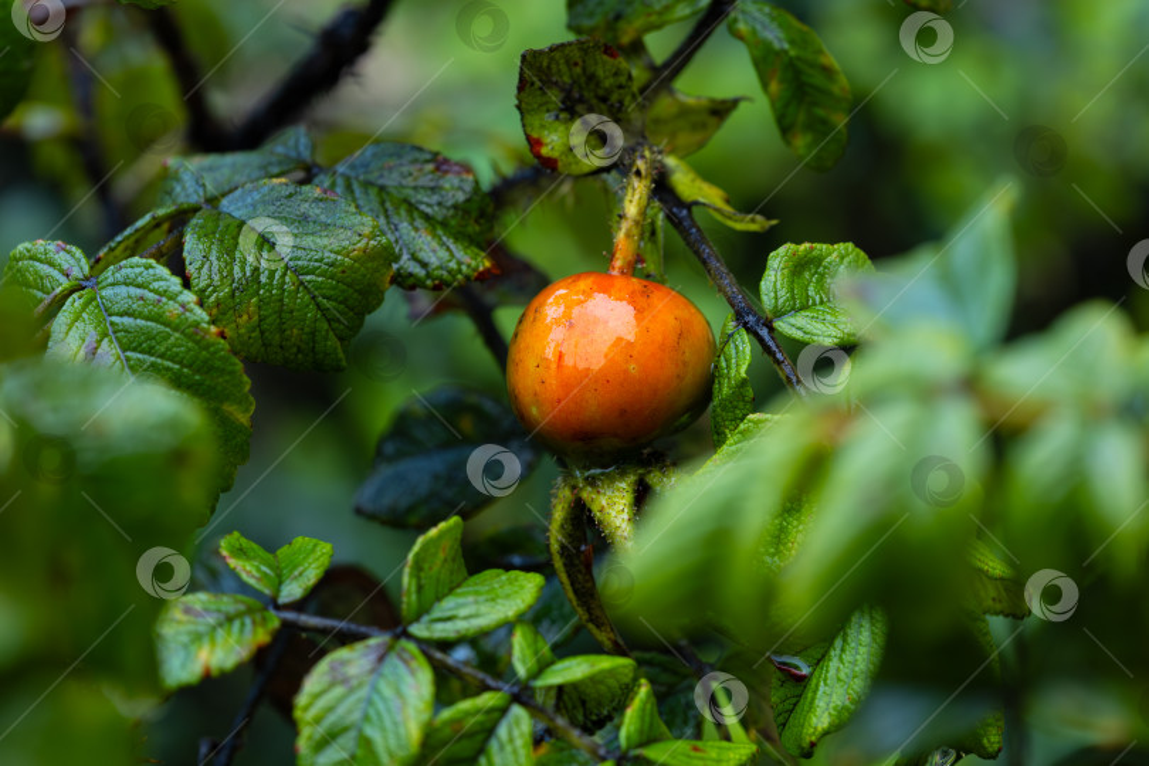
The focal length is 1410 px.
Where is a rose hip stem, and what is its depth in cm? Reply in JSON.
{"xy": [633, 213], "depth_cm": 17.4}
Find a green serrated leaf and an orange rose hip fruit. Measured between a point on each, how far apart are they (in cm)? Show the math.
Green serrated leaf: pixel (159, 346), depth ≈ 15.0 cm
Orange rose hip fruit: pixel (609, 363), depth ≈ 15.8 cm
Gap across the image ≈ 4.8 cm
Depth gap = 15.8 − 15.0 = 0.8 cm
Distance = √(gap across the image² + depth gap²) = √(4.8² + 0.8²) = 4.9 cm
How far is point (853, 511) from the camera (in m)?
0.12
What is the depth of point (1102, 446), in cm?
11.6
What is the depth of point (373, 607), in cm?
20.3
